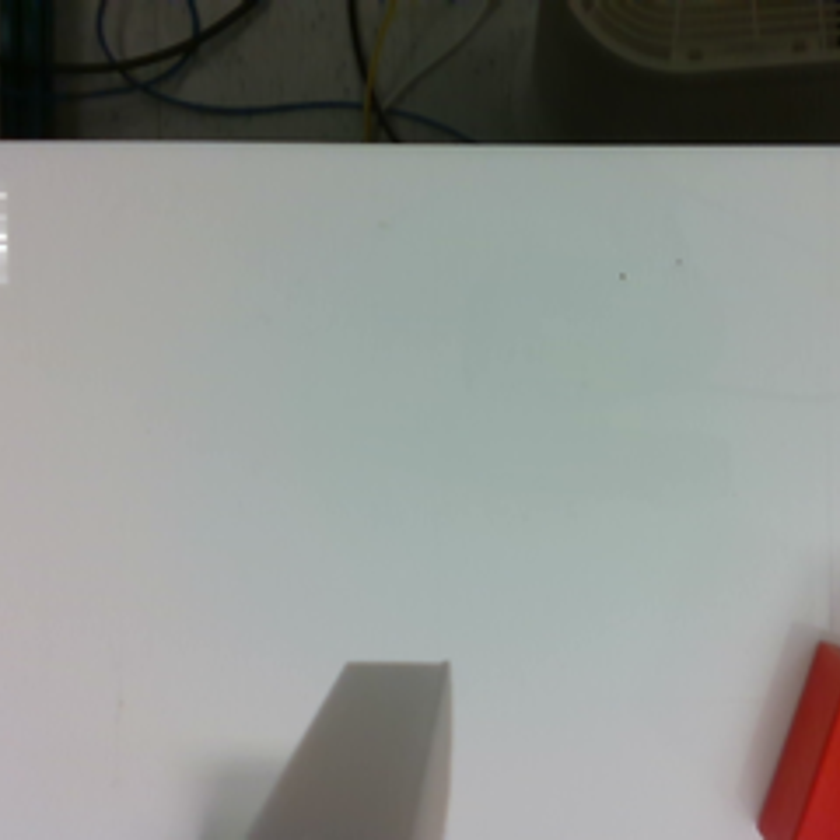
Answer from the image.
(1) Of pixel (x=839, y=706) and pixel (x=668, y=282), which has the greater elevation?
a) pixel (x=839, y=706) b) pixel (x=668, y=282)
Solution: a)
